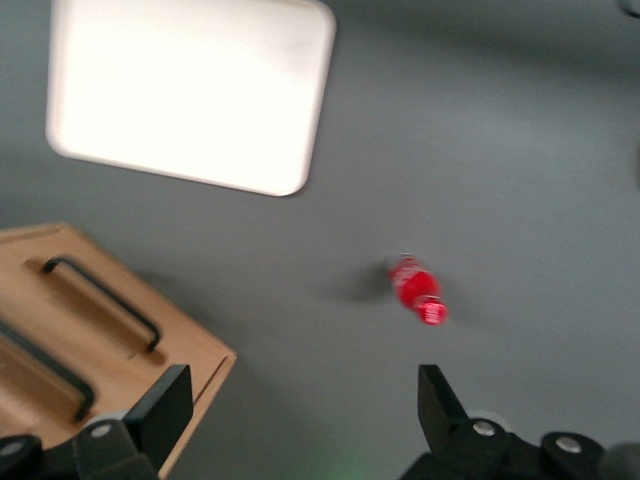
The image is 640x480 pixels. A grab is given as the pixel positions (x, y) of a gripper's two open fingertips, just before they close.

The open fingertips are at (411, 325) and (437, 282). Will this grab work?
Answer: Yes

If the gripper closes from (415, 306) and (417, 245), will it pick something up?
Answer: No

